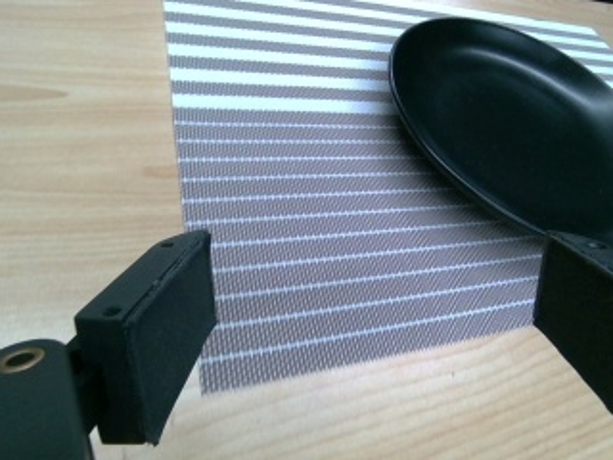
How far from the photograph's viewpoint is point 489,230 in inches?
9.31

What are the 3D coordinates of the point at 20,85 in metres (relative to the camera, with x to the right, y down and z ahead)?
(-0.141, -0.072, 0.217)

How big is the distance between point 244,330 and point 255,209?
0.061m

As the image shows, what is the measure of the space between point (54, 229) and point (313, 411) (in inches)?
5.13

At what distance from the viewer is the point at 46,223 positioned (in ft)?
0.597

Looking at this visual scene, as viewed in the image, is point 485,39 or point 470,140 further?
point 485,39

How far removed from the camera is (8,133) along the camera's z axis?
0.201 metres

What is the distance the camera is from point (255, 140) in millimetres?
233

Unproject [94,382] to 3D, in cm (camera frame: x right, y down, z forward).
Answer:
(-3.2, 2.3, 6.6)

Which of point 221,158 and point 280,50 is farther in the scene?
point 280,50

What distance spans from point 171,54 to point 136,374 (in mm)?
233

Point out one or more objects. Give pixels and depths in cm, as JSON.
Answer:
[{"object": "plate", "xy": [525, 123], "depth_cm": 29.8}, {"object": "placemat", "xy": [317, 192], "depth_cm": 22.2}]

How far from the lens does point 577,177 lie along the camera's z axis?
278 millimetres

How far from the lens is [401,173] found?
245 mm

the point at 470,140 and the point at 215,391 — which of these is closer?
the point at 215,391

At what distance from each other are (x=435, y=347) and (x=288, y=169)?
0.387 ft

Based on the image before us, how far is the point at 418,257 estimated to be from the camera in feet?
0.705

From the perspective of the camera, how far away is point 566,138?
0.299 metres
